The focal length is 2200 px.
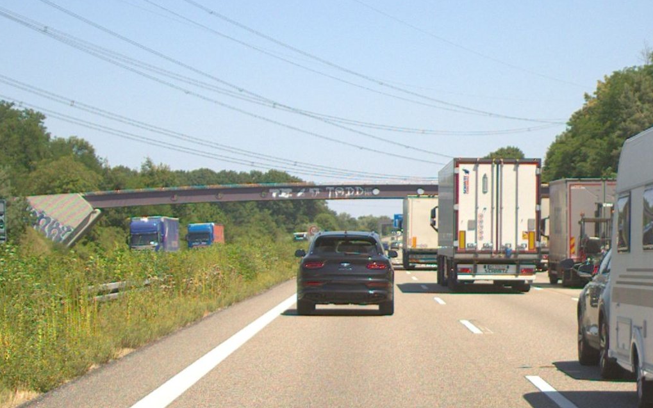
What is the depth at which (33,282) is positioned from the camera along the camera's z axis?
89.3ft

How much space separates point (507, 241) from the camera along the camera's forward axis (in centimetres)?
6402

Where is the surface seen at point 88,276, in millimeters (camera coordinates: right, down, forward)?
(-3507, 1065, 32463)

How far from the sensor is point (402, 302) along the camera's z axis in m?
43.6

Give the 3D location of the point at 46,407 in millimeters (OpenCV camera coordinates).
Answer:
(-2480, 1796, 19485)

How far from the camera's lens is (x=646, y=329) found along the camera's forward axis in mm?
20124

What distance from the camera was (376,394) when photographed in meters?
21.5

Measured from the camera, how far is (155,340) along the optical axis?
31115 millimetres

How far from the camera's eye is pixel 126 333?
29.6 metres

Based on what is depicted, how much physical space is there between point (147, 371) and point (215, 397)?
450 centimetres

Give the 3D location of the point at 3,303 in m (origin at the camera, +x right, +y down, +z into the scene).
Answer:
(-3.59, 1.10, 24.49)

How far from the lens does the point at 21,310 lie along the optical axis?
23287mm

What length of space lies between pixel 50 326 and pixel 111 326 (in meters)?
3.20

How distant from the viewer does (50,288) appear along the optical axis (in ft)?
88.0
